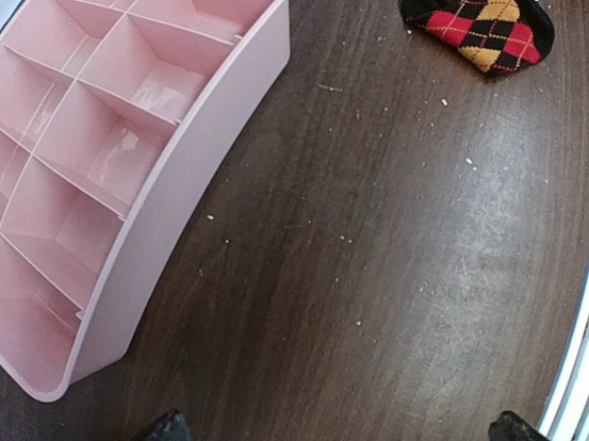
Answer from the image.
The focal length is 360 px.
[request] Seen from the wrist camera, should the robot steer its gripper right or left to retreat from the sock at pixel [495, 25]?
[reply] left
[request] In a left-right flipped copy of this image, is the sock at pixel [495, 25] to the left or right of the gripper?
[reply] left
